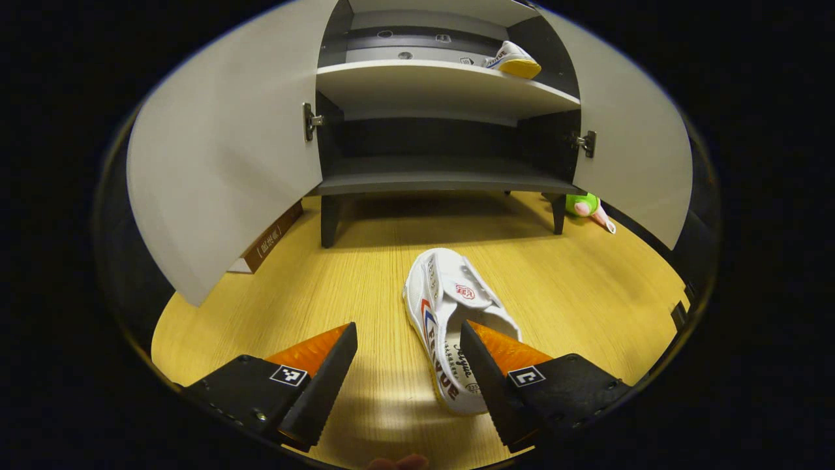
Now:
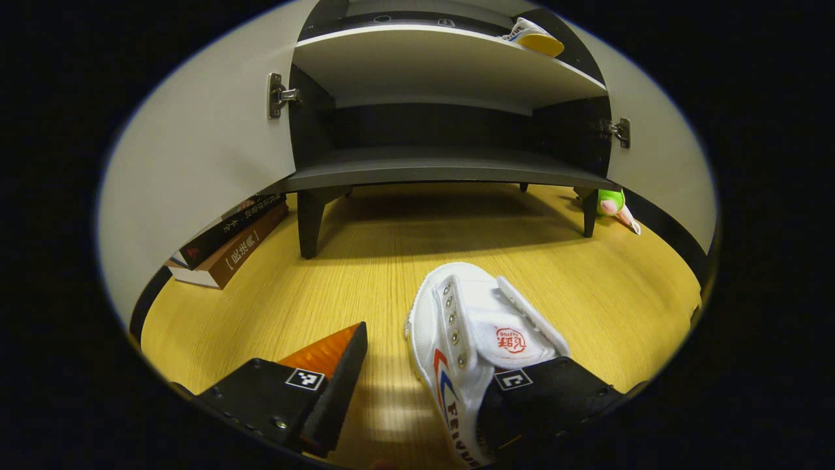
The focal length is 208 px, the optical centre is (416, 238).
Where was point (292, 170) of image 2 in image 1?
[319, 182]
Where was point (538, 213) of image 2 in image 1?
[517, 213]
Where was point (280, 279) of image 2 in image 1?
[305, 264]
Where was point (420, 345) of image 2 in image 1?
[412, 299]
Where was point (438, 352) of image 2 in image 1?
[423, 300]
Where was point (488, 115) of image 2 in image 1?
[477, 128]
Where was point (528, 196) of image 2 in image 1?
[510, 198]
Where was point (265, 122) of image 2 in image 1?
[303, 145]
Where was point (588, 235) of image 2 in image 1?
[558, 232]
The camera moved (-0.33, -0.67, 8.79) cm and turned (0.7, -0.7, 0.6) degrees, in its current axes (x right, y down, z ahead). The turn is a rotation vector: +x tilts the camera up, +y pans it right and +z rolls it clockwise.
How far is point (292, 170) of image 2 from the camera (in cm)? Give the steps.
Same point in image 1: (319, 182)
Lens distortion: too large to triangulate
Estimated depth ≈ 19.1 cm
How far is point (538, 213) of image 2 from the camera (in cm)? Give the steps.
Same point in image 1: (517, 213)
Lens distortion: too large to triangulate
Estimated depth ≈ 38.2 cm
